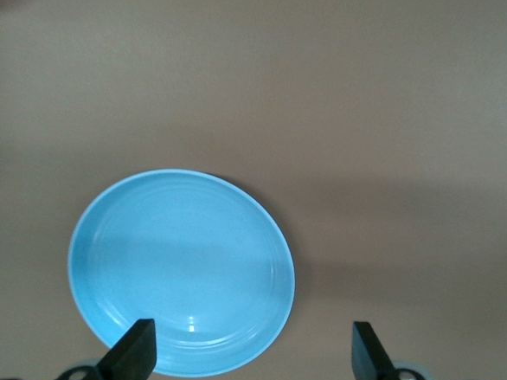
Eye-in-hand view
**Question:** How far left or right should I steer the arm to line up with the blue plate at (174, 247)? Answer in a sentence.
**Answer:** To line the gripper up with the blue plate at (174, 247), it needs to move 8.4 cm left.

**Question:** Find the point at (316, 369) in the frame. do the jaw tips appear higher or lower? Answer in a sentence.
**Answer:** The jaw tips are higher in the frame.

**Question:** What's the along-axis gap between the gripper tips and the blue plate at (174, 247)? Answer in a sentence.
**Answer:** The gripper's remaining advance to be level with the blue plate at (174, 247) is 14.7 cm.

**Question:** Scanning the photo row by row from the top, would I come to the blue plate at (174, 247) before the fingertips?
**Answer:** Yes.

